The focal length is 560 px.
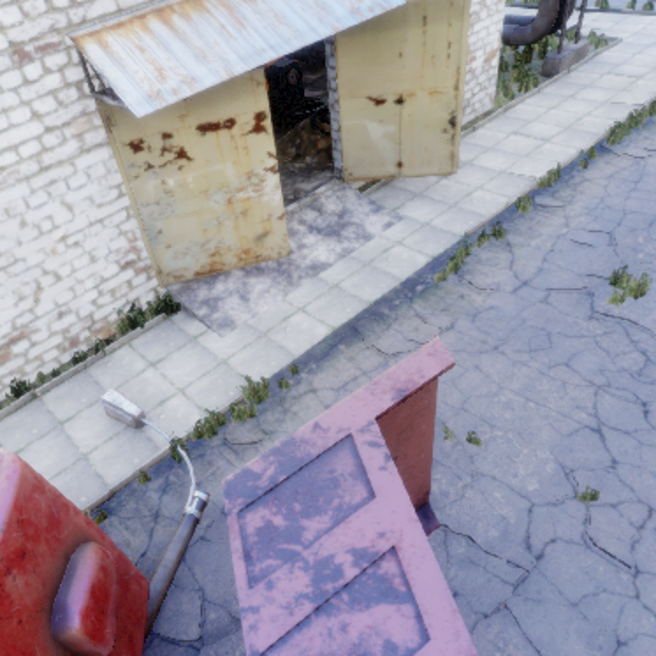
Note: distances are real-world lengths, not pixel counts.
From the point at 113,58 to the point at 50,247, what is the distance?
3368mm

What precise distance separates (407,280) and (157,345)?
5282 millimetres

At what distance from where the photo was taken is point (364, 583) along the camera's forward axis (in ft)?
13.3

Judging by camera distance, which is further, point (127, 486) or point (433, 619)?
point (127, 486)

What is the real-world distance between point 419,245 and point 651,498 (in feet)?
22.3

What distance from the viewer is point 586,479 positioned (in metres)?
8.10

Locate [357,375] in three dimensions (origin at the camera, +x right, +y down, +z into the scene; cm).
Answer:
(47, 84, 997)

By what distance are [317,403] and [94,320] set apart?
495 centimetres

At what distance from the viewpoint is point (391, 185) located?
15060 mm

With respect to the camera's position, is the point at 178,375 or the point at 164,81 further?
the point at 178,375

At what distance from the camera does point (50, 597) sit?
15.7 feet

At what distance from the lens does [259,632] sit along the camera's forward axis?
3.80 m

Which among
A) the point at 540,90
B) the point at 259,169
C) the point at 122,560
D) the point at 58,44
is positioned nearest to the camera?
the point at 122,560

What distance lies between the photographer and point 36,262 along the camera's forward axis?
9.55 m

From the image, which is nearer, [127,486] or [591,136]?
[127,486]

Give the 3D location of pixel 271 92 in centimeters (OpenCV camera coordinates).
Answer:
(-189, -748, 1807)

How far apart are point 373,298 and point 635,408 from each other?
4.83 meters

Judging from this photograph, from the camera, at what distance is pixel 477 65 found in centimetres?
1663

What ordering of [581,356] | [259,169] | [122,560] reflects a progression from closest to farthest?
[122,560] < [581,356] < [259,169]

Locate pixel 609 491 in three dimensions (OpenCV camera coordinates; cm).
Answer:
(371, 221, 800)

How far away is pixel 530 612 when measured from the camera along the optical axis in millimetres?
6811

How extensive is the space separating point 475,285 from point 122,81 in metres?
7.35

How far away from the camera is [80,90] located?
8.96 m
